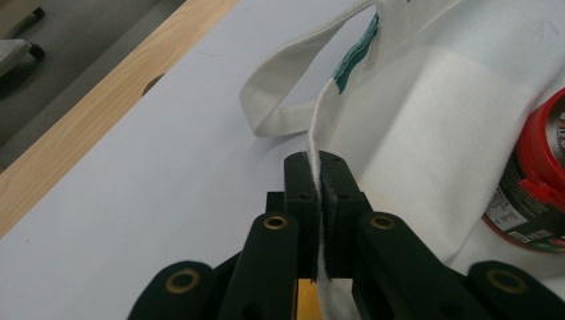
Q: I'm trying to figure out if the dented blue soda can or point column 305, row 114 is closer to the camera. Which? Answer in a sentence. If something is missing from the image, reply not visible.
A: not visible
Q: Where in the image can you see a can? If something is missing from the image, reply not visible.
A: column 537, row 180
